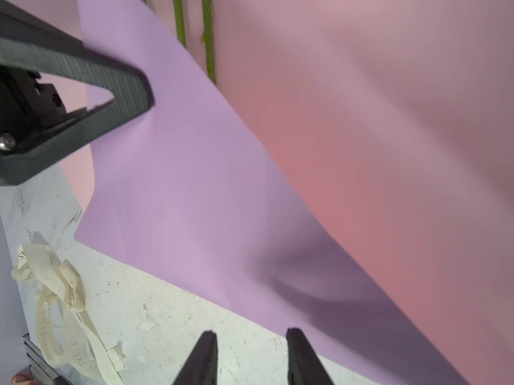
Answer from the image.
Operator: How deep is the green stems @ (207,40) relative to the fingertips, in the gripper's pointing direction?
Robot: That'd be 100 millimeters.
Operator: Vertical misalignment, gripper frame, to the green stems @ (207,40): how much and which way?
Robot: Estimate: 105 millimeters up.
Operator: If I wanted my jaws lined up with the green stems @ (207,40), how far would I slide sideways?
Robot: 21 millimeters left, approximately.
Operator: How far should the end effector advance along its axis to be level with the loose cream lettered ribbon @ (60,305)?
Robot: 172 millimeters forward.
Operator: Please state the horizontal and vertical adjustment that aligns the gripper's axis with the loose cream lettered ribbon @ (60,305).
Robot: The gripper should go 251 millimeters left and 170 millimeters down.
